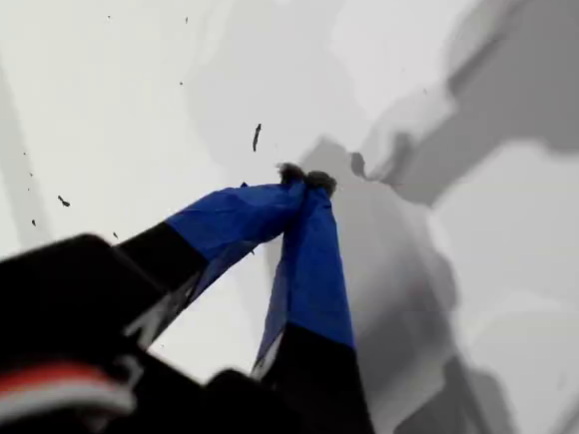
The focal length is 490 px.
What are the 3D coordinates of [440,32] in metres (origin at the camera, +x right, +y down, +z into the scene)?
(0.046, -0.056, 0.149)

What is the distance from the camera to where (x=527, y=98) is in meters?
0.14

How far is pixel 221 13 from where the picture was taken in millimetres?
194

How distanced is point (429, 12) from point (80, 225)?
20.1 centimetres

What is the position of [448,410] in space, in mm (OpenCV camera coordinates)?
(53, 65, 165)

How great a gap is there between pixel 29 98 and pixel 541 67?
25.2 centimetres

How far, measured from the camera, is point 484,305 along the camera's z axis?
15.4 cm

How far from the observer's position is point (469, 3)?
0.14 metres

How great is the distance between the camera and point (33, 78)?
266mm

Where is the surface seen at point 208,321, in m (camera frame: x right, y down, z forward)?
(-0.036, 0.047, 0.220)

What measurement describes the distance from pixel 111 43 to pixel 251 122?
0.291 ft

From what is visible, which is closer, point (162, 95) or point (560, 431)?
point (560, 431)

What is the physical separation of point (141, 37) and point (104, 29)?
2.5 centimetres

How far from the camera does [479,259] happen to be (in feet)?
0.50

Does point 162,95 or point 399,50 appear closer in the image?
point 399,50

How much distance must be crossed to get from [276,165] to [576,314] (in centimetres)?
11.0

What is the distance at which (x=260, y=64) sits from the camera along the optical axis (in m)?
0.19

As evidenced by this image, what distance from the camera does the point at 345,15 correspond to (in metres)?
0.17

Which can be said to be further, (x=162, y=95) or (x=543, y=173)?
(x=162, y=95)

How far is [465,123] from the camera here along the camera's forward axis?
14.9cm

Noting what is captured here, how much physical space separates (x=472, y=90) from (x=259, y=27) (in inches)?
3.29
